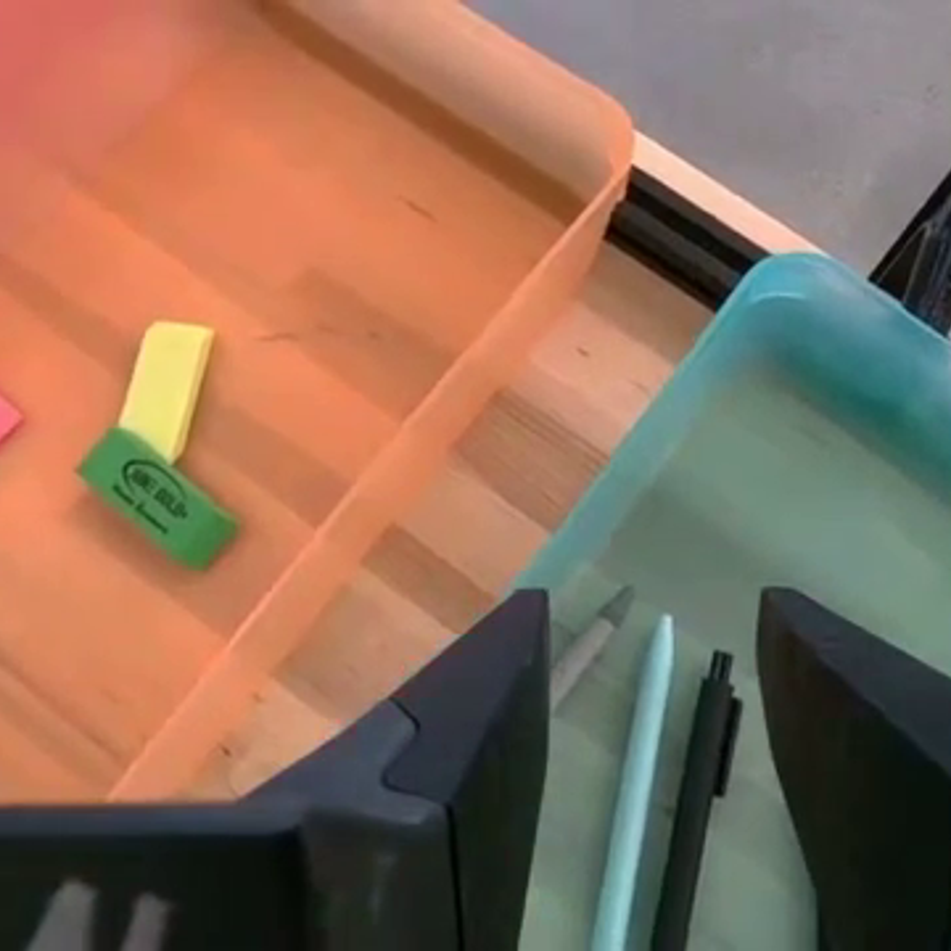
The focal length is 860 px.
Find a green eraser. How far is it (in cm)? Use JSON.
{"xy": [125, 471], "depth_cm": 26.3}
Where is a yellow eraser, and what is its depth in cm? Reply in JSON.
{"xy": [159, 405], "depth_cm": 27.6}
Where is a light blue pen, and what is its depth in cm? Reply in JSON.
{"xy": [659, 661], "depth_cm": 26.9}
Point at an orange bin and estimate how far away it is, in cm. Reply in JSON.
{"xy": [307, 173], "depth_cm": 30.7}
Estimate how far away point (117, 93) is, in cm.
30.6
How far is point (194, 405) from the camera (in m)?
0.28
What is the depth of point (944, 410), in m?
0.26
